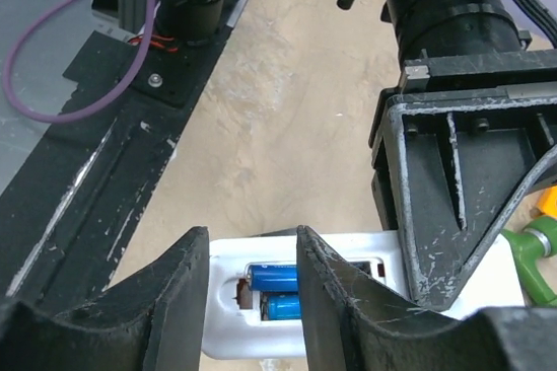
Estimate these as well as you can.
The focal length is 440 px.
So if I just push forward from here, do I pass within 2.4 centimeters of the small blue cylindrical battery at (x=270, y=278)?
no
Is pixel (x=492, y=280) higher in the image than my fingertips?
no
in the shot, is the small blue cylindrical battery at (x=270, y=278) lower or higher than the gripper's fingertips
lower
